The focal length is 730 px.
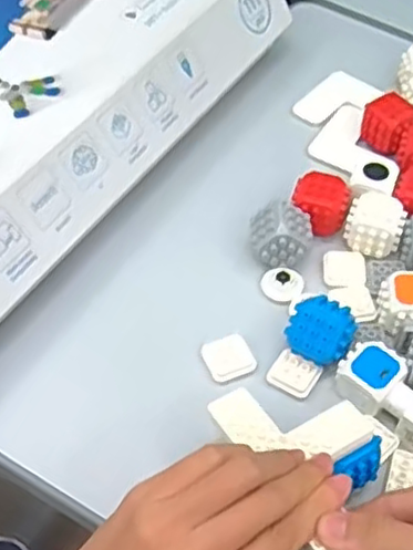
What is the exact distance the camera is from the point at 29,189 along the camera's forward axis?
1.473ft

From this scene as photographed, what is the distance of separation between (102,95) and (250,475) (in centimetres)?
28.7

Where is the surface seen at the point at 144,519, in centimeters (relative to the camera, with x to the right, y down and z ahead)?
(-2.7, 10.3, 30.1)

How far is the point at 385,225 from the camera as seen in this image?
47.9cm

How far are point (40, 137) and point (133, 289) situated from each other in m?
0.106

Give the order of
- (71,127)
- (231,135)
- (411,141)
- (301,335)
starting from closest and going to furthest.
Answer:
(301,335), (71,127), (411,141), (231,135)

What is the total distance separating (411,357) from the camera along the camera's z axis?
41.5 centimetres

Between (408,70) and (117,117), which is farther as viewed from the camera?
(408,70)

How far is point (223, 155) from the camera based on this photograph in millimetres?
567

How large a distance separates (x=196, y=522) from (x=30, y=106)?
0.993 feet

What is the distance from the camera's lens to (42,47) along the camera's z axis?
0.537 meters

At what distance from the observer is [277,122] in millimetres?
591

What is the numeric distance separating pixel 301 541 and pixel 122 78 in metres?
0.325

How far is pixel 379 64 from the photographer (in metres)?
0.640

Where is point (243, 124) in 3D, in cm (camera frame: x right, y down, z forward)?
(2.9, -11.5, 58.8)

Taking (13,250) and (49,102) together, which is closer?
(13,250)

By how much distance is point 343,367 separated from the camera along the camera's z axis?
415mm

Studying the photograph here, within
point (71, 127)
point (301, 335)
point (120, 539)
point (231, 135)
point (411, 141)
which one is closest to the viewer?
point (120, 539)

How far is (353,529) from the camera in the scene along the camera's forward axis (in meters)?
0.306

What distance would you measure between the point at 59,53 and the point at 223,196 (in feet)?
0.471

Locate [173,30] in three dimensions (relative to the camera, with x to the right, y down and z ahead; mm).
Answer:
(-22, -168, 540)

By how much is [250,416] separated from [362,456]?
0.062 m
